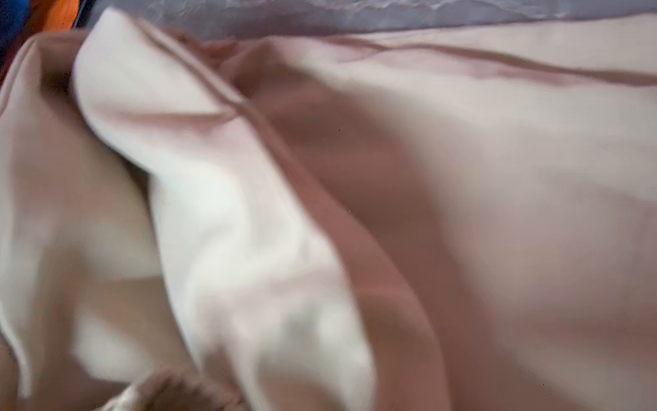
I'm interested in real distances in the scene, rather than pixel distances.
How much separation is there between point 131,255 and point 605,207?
0.500ft

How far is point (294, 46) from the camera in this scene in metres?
0.188

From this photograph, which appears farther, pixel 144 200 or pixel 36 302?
pixel 144 200

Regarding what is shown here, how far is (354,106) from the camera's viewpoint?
17.0cm

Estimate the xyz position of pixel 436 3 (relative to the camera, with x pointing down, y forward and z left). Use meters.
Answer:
(-0.084, 0.193, -0.048)

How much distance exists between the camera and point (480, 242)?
0.139m

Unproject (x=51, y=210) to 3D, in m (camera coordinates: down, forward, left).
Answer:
(0.002, 0.125, 0.086)

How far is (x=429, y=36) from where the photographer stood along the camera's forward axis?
0.597 ft

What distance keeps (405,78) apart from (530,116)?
0.150 ft

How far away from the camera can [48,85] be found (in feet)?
0.485

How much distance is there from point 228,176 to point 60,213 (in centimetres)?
5.7

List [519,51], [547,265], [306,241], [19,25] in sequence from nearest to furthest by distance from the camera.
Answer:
[306,241], [547,265], [519,51], [19,25]

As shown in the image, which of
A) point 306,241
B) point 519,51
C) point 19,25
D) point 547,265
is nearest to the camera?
point 306,241

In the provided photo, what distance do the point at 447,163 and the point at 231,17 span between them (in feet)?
0.505

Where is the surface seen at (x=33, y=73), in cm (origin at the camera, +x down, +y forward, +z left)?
(-4.2, 14.1, 10.1)

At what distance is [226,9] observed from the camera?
0.240m

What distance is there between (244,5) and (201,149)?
0.470 feet

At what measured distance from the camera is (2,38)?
0.903 ft

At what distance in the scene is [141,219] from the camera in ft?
0.467

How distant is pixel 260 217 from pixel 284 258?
1.3 centimetres

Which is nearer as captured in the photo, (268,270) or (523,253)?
(268,270)

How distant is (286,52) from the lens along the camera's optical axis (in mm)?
188
